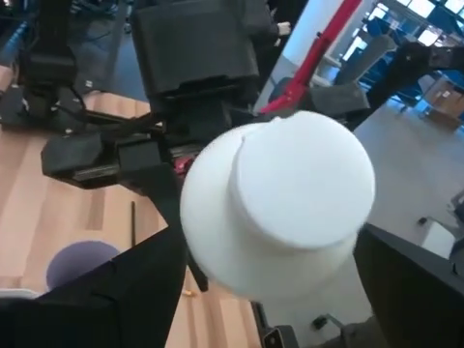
Prompt: How wide do my fingers need to spread to hold the white cap (centimetres)? Tell me briefly.
Response: roughly 5.4 cm

Prompt: How far away does the white cap sit from the point where this was shot (centimetres)? Answer in a sentence.
Response: I'd say 7.4 cm.

